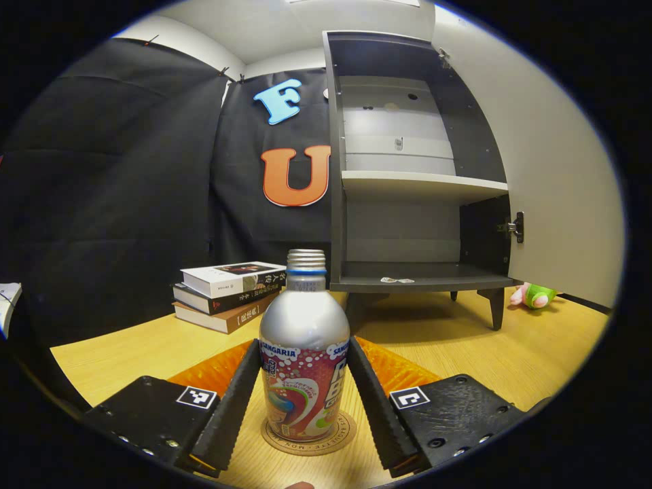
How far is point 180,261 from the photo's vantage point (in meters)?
0.71

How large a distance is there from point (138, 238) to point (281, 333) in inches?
31.53

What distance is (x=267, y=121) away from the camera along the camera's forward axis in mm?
854

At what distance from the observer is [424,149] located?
55.3cm

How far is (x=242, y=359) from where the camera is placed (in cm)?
10.0

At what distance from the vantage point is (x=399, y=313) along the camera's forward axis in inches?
19.65

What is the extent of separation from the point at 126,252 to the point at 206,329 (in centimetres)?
50.7

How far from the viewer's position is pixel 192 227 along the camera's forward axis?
76.0cm

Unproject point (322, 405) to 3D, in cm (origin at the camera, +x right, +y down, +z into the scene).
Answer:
(0.1, 12.2, 10.8)

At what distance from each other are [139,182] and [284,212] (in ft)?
1.97

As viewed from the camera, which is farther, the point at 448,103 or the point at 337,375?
the point at 448,103

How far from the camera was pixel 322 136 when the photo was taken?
2.605 ft

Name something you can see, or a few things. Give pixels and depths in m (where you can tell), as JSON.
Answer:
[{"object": "silver bottle", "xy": [304, 319], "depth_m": 0.113}, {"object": "wooden table", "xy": [149, 350], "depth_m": 0.243}, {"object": "grey cabinet", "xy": [407, 176], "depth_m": 0.314}, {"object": "round brown coaster", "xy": [341, 435]}]

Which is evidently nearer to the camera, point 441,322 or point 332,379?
point 332,379

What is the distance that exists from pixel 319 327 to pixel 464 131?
2.070 ft

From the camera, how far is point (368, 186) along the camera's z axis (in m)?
0.38

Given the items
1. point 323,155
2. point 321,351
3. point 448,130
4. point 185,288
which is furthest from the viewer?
point 323,155

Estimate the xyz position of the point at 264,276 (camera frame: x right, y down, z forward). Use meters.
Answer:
(-0.142, 0.083, 0.483)
